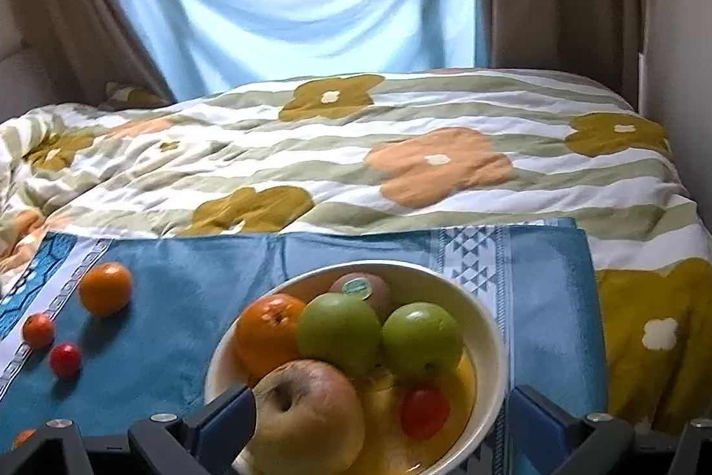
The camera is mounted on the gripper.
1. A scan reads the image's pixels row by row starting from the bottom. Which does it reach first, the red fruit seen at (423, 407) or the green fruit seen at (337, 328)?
The red fruit
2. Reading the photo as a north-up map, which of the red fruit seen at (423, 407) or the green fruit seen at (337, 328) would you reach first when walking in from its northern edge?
The green fruit
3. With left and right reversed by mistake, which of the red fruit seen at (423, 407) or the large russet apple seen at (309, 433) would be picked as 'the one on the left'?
The red fruit
